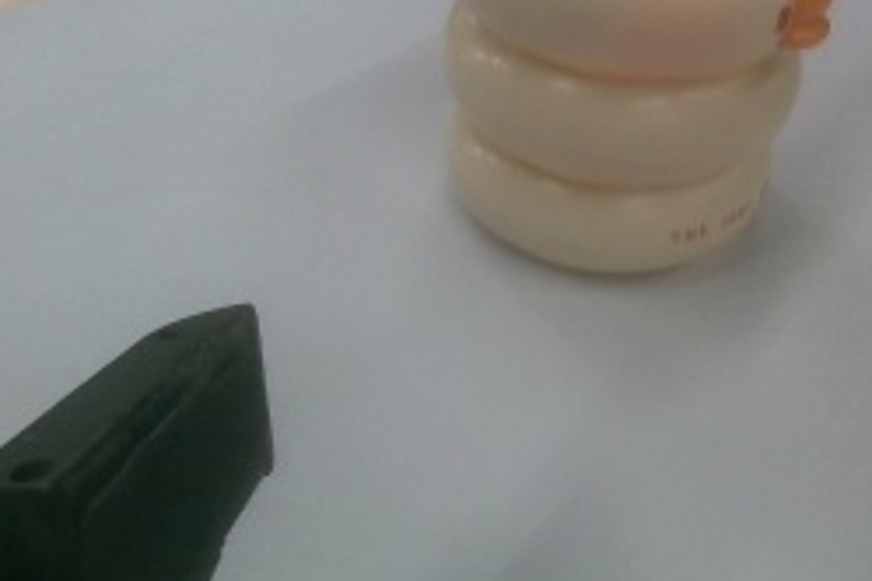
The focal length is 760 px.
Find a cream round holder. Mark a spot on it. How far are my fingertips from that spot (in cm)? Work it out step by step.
Where the fingertips would meet: pixel (597, 337), depth ≈ 11.4 cm
Cream round holder: pixel (621, 134), depth ≈ 18.7 cm
Ahead = object depth - fingertip depth = 18.7 - 11.4 = 7.3 cm
Right of the fingertips ≈ 1.2 cm
Down from the fingertips ≈ -4.5 cm
Total distance = √(ahead² + right² + down²) = √(7.3² + 1.2² + (-4.5)²) = 8.7 cm
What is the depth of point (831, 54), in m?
0.33
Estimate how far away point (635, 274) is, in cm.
23.0
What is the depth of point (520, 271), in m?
0.23
